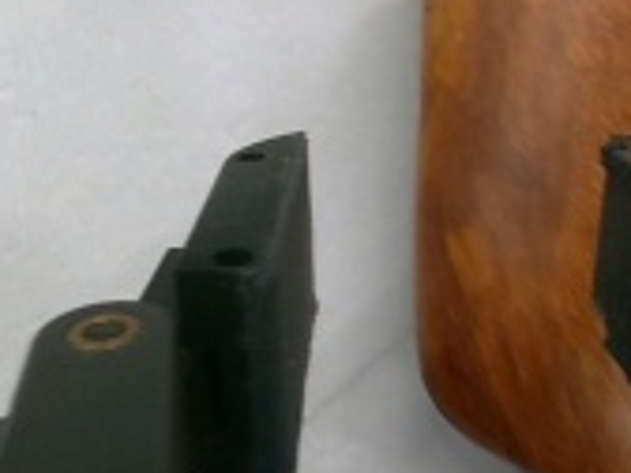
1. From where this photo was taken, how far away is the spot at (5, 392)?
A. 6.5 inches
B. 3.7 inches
A
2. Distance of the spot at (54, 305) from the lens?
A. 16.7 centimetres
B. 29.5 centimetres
A
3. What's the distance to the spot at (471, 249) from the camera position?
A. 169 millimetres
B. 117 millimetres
B
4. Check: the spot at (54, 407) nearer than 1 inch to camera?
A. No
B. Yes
A
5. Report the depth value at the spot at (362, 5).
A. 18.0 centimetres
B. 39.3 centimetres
A
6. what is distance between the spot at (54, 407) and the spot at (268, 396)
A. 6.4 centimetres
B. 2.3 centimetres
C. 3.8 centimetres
B
